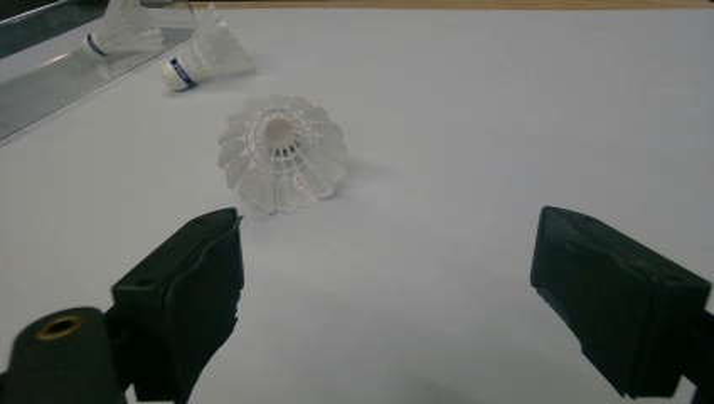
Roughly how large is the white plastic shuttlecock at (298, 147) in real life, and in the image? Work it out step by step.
True span ≈ 6.1 cm
Edge pixels: (227, 170), (341, 135)
Apparent span = √((341 − 227)² + (170 − 135)²) = 119 px
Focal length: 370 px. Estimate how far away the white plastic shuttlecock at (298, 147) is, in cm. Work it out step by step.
Distance from the camera = focal length × true span ÷ apparent span = 370 × 6.1 ÷ 119 = 19.0 cm
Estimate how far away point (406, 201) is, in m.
0.195
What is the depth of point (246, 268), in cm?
17.6
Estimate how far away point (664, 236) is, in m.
0.158
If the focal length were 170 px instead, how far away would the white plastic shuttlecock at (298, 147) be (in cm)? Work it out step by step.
Distance from the camera = focal length × true span ÷ apparent span = 170 × 6.1 ÷ 119 = 8.7 cm
